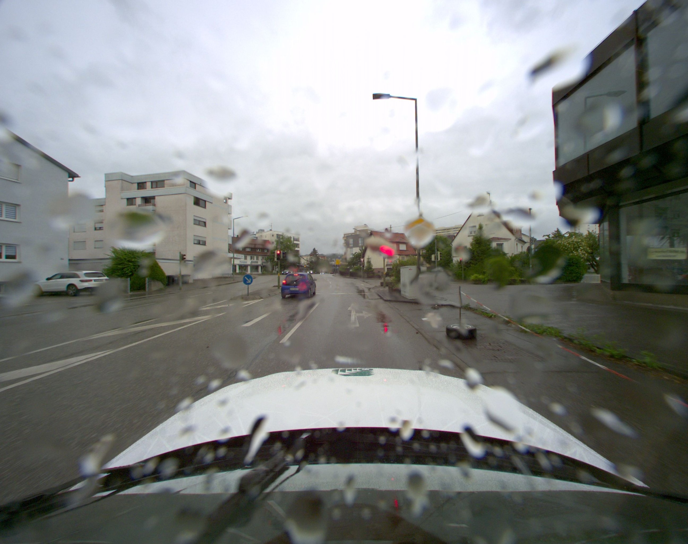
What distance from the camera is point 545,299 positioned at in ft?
30.3

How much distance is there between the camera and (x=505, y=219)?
3498 cm

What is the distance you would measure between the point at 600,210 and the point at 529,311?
6.37 meters

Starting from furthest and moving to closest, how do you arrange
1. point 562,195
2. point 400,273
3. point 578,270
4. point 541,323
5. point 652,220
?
point 578,270 → point 400,273 → point 562,195 → point 652,220 → point 541,323

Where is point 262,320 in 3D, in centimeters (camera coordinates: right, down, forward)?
(-267, 153, 799)

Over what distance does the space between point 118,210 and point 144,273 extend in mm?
25801

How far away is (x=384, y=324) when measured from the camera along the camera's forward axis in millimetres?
7191

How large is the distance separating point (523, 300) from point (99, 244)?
55.3 metres

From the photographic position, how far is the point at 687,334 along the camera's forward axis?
4.53 metres

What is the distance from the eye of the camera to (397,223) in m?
11.8

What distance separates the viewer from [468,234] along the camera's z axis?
37685 mm

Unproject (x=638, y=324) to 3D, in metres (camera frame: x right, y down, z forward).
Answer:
(6.00, 1.10, 5.33)

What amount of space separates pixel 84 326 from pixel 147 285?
48.9 ft

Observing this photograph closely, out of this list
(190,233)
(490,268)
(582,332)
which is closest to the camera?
(582,332)

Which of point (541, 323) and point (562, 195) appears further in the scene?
point (562, 195)

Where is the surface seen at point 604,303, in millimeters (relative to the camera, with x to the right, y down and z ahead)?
(7643, 980, 7697)

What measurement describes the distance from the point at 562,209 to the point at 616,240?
3984 millimetres

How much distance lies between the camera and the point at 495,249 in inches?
1335

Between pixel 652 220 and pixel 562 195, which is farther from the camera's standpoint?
pixel 562 195

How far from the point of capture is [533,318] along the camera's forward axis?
21.6 ft

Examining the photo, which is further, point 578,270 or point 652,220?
point 578,270

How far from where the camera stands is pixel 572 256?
2732 centimetres

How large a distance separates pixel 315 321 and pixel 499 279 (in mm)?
18104
